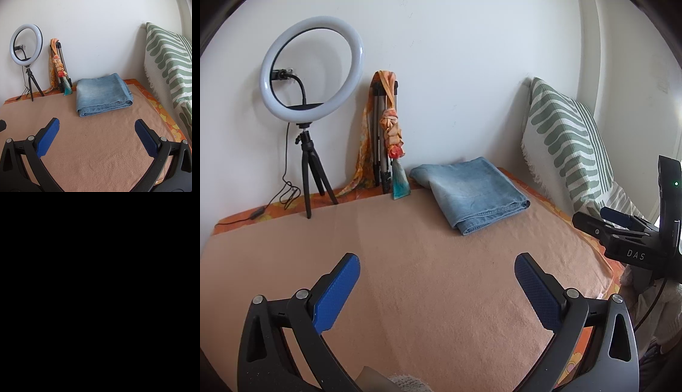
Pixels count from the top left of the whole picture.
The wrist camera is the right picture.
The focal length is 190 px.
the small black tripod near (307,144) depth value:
333 millimeters
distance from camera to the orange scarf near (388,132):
396 millimeters
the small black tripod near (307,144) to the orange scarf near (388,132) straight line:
197 millimeters
